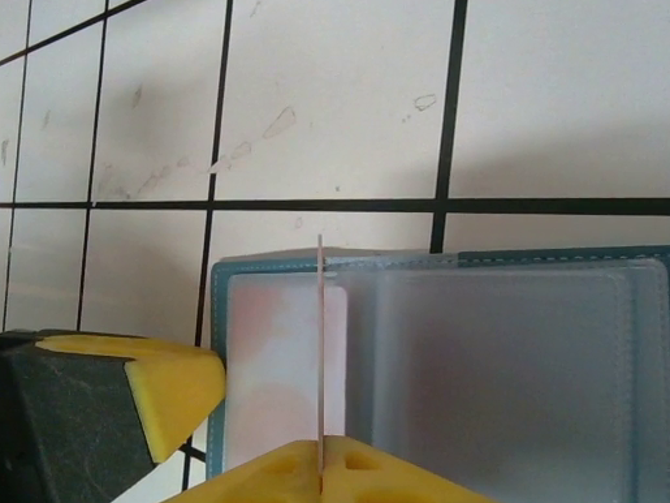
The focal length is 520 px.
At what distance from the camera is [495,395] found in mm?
126

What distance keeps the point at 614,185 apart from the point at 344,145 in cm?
8.0

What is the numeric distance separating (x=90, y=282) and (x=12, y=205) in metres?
0.118

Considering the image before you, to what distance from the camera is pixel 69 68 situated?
0.952 feet

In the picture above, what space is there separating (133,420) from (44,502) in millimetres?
38

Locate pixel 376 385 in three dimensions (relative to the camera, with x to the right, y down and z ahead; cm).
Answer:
(1.2, 3.8, 14.5)

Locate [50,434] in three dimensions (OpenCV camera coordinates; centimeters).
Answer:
(-8.6, 5.5, 14.8)

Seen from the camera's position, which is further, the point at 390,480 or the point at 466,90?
the point at 466,90

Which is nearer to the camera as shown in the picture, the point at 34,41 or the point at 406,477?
the point at 406,477

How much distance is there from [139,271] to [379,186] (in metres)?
0.130

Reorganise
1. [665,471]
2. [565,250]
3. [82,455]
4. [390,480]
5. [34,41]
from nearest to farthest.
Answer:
[390,480], [665,471], [565,250], [82,455], [34,41]

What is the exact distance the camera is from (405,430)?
0.139 m

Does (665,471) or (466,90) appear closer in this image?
(665,471)

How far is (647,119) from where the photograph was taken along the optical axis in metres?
0.119

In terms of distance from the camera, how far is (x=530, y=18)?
137 millimetres

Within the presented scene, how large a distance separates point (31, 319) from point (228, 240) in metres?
0.179

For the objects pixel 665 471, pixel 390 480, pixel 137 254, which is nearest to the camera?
pixel 390 480

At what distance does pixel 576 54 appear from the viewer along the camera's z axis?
129mm

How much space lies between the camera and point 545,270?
0.124m

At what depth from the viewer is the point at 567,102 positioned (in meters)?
0.129

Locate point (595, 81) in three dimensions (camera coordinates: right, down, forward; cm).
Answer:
(6.1, -4.0, 12.6)

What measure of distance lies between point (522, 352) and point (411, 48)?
0.305 ft

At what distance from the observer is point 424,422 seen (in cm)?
13.6
